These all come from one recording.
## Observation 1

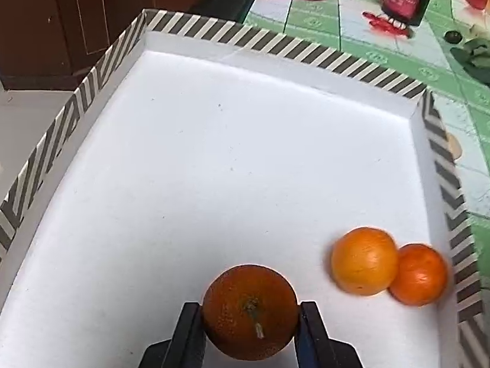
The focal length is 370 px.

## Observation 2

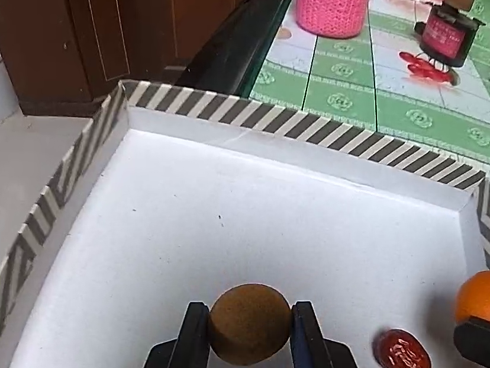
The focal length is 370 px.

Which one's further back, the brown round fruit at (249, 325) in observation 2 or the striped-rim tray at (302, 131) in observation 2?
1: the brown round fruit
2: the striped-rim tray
2
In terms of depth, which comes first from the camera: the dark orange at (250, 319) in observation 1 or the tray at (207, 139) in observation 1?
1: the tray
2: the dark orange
2
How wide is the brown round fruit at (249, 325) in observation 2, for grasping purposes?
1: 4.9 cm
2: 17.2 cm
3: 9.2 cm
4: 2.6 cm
4
